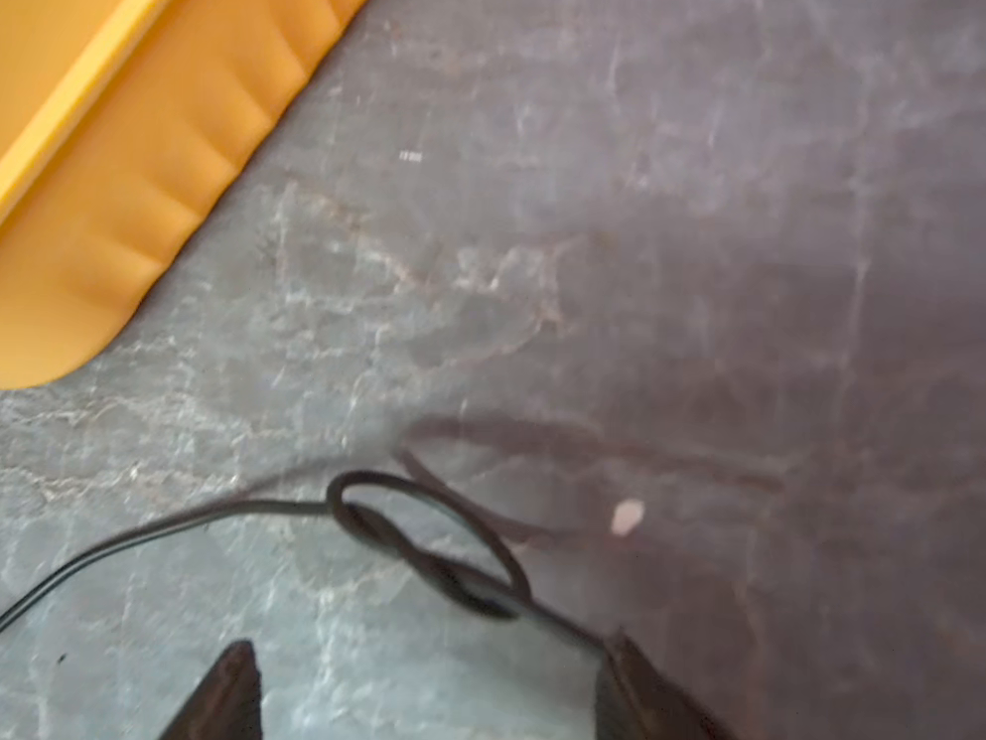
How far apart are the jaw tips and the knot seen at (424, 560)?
5.6cm.
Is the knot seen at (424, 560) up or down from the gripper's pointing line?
Down.
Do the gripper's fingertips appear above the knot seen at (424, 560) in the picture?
No.
